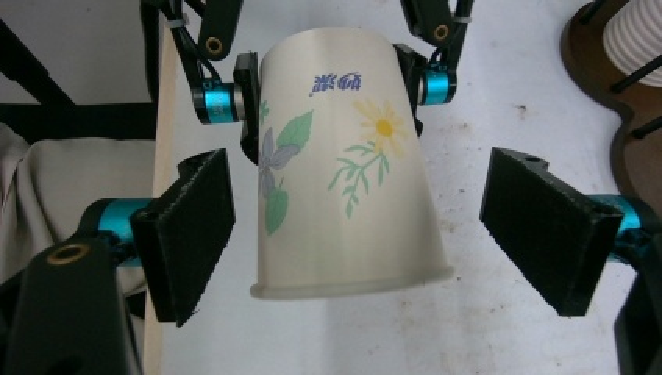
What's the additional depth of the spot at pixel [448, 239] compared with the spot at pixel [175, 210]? roughly 0.150 meters
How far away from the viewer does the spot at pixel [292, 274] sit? roughly 0.087 meters
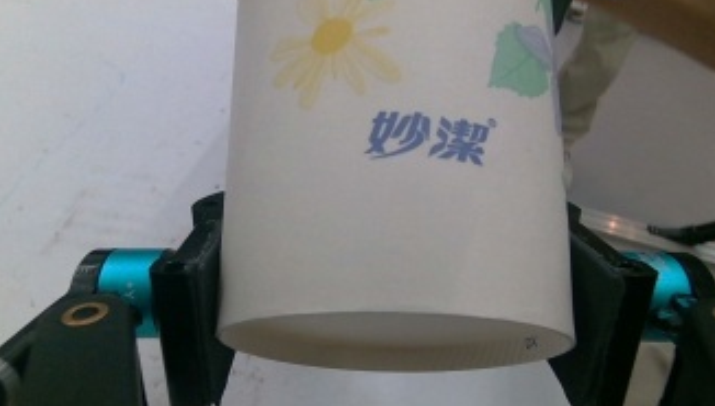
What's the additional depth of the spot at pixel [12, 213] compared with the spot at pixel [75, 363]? roughly 0.179 meters
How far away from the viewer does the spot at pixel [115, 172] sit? roughly 0.272 meters
